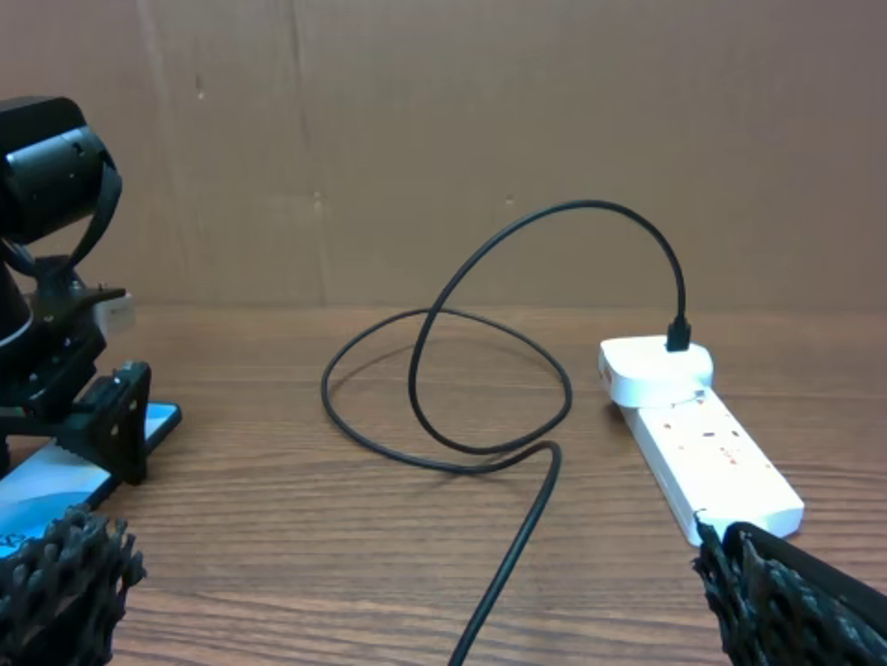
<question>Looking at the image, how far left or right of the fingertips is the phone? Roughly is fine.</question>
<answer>Probably 0.24m left.</answer>
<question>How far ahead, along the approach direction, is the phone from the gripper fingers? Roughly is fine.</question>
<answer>Something like 0.23m.</answer>
